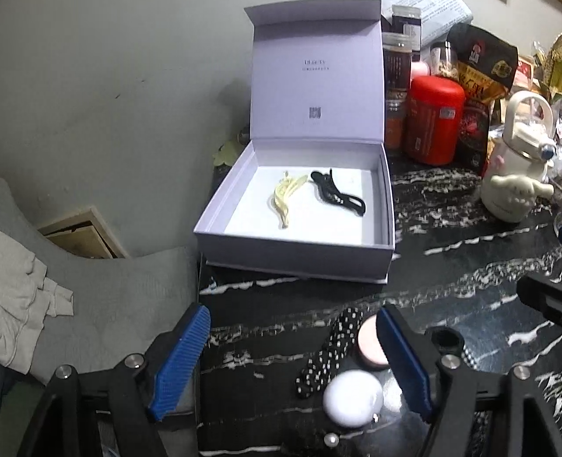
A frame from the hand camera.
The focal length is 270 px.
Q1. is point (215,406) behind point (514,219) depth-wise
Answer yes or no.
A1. no

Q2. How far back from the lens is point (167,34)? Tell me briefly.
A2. 16.4 in or so.

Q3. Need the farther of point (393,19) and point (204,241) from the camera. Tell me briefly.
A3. Point (393,19), I'd say.

